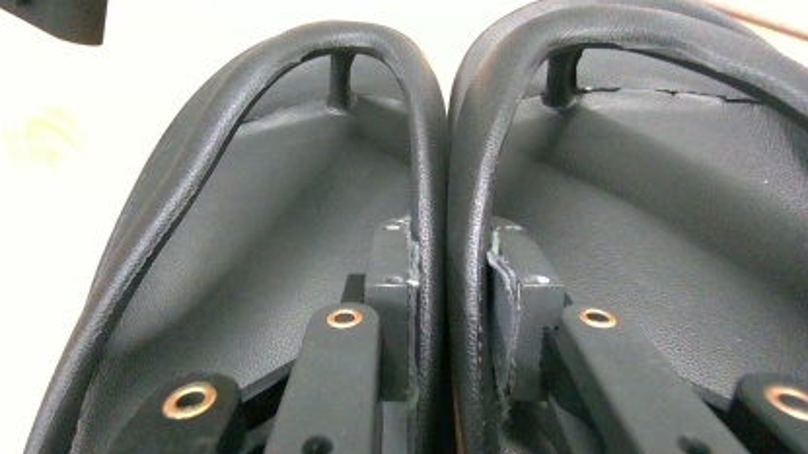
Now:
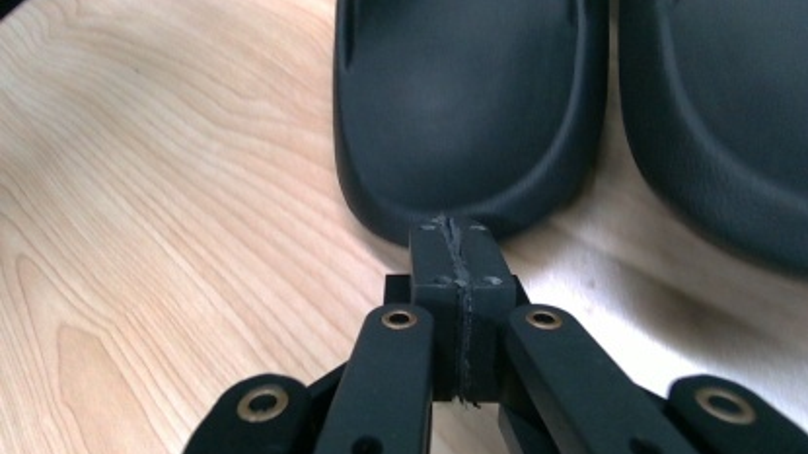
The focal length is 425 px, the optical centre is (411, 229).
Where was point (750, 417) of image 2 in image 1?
on the gripper
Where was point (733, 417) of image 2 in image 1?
on the gripper
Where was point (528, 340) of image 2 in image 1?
on the gripper
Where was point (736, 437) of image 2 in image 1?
on the gripper
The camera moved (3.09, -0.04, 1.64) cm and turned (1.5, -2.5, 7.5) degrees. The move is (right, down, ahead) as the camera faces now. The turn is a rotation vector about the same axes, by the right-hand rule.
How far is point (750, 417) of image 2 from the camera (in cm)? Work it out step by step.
In image 1: it moves with the camera, so can't triangulate
Depth by eye: about 5.3 cm
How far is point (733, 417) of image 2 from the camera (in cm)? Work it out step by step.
In image 1: it moves with the camera, so can't triangulate
Depth by eye: about 5.3 cm
